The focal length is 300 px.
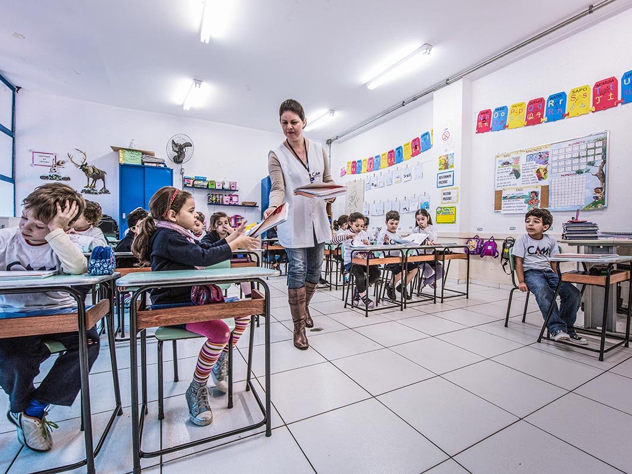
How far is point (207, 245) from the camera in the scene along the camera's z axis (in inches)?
55.4

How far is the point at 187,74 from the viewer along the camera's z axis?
442cm

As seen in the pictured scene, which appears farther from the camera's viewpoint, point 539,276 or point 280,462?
point 539,276

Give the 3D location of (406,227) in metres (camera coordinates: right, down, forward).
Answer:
(1.66, -0.17, 5.62)

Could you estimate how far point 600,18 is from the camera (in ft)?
10.6

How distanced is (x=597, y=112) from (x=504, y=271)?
1.98m

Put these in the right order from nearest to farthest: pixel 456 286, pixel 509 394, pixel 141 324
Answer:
pixel 141 324 → pixel 509 394 → pixel 456 286

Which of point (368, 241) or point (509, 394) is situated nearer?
point (509, 394)

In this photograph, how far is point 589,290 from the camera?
7.70ft

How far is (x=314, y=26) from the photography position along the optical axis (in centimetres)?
338

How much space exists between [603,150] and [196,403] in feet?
14.2

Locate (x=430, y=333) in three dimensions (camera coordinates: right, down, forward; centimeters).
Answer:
(86, 73, 230)

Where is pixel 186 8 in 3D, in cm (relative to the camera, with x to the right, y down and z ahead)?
(-134, -237, 303)

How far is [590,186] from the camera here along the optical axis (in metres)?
3.31

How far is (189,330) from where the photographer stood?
1129mm

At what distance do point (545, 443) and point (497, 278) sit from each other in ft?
11.3

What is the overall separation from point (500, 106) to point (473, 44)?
36.2 inches

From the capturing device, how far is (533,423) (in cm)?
124

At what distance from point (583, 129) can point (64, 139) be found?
25.2 ft

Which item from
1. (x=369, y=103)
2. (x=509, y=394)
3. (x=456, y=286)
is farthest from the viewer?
(x=369, y=103)

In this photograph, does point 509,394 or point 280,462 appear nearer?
point 280,462

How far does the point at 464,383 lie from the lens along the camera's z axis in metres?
1.55

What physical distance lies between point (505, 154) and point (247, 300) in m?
4.29
